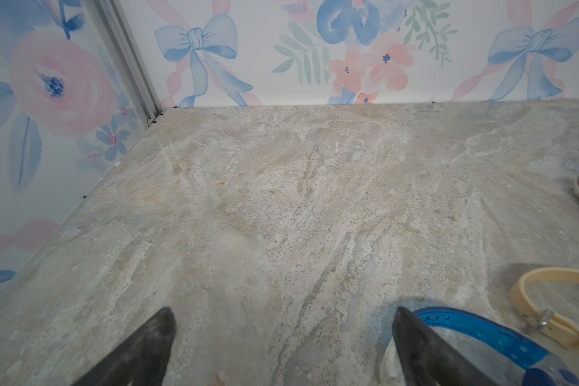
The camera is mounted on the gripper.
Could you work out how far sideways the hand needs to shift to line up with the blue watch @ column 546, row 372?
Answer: 14.6 cm right
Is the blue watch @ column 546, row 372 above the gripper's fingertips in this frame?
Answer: No
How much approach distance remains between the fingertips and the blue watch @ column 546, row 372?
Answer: Approximately 0.7 cm
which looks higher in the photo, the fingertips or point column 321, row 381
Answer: The fingertips
